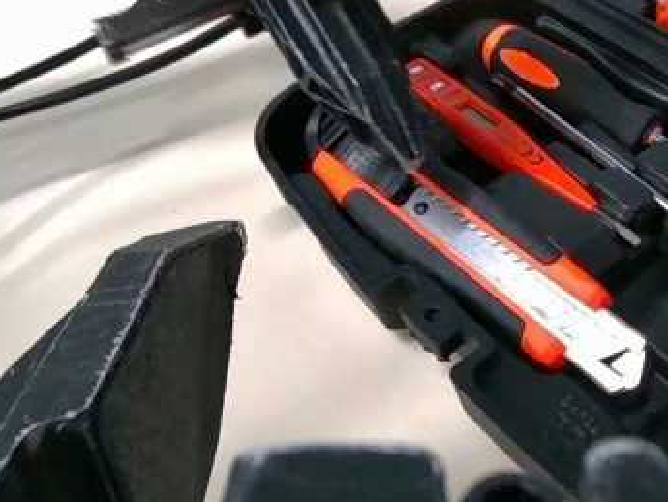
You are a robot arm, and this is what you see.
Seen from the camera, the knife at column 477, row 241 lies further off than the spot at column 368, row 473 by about 192 mm.
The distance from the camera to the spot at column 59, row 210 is 326 mm.
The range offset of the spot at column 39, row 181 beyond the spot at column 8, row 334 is 49 mm.
